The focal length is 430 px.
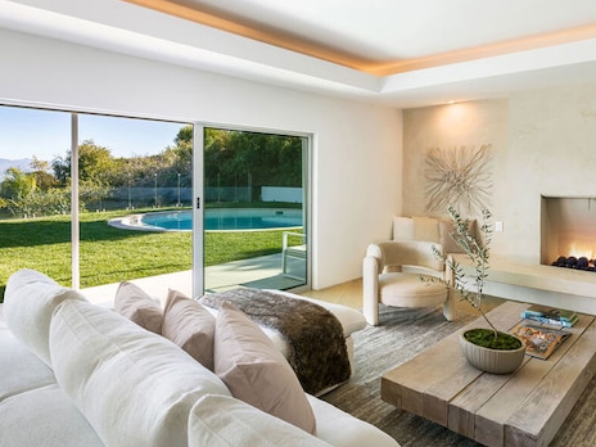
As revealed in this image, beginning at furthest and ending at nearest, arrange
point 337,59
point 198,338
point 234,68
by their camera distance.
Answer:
point 337,59 > point 234,68 > point 198,338

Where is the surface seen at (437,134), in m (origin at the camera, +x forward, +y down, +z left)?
(5.96, -1.25, -1.96)

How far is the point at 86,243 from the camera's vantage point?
157 inches

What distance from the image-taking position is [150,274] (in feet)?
15.3

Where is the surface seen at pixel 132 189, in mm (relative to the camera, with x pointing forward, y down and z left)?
(4161, -317, 1538)

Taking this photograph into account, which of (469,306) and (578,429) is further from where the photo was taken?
(469,306)

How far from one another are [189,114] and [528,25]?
315 centimetres

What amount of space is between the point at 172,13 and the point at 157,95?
68 centimetres

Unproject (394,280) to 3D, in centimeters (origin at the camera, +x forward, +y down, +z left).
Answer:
(406, 55, -93)

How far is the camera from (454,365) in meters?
2.36

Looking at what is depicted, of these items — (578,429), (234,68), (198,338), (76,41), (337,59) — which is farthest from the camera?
(337,59)

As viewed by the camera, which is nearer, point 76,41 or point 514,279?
point 76,41

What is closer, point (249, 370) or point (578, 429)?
point (249, 370)

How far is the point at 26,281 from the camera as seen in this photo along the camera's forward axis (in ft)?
6.50

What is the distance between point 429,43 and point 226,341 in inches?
150

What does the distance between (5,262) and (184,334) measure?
3.44 m

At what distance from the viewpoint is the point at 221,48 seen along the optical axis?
3.54 metres

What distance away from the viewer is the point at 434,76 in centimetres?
454

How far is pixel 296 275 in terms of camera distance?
5.31 meters

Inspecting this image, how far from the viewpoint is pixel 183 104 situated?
13.3ft

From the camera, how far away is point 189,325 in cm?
167

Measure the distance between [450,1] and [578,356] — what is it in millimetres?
2649

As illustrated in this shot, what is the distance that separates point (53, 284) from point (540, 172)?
4.82 meters
